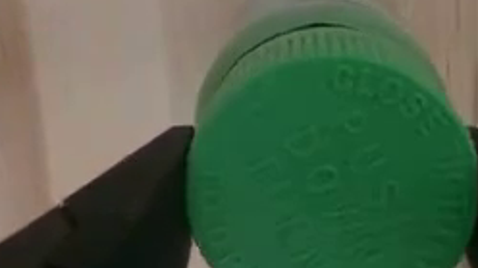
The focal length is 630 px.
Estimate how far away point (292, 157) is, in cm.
8.7
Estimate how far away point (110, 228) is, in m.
0.068
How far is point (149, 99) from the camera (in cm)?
18.8
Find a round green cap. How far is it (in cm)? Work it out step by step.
Position in the image: (334, 162)
Edge pixels: (189, 176), (475, 176)
Apparent size = 475 - 189 = 286 px
Physical size ≈ 4.0 cm
Distance from the camera = focal length × physical size / apparent size = 630 × 4.0 / 286 = 8.8 cm
